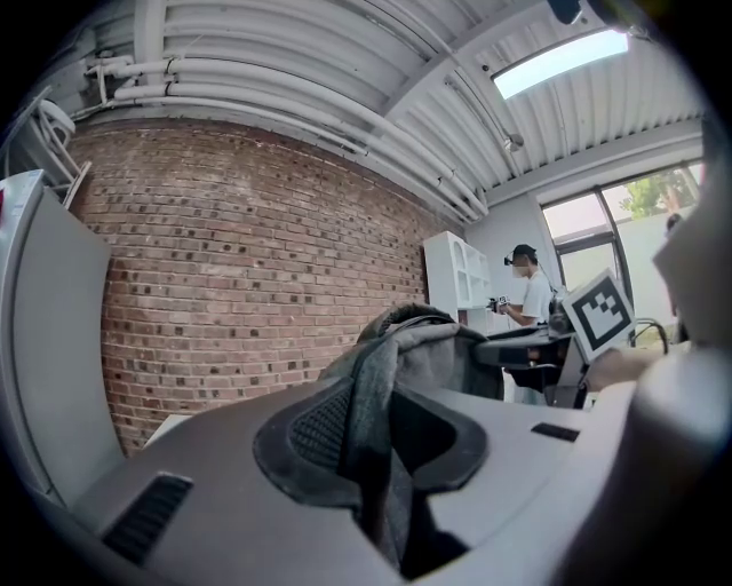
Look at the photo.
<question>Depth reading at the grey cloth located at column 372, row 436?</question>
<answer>8.4 cm</answer>
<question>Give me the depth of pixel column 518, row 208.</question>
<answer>183.4 cm</answer>
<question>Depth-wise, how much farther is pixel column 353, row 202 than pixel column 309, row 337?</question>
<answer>34.4 cm</answer>
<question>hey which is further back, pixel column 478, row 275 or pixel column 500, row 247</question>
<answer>Pixel column 500, row 247</answer>
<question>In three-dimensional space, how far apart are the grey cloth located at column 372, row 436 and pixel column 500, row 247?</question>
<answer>284.5 cm</answer>
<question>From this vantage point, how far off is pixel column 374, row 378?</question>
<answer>10.0 cm</answer>
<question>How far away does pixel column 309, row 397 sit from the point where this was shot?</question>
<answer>7.6 cm</answer>
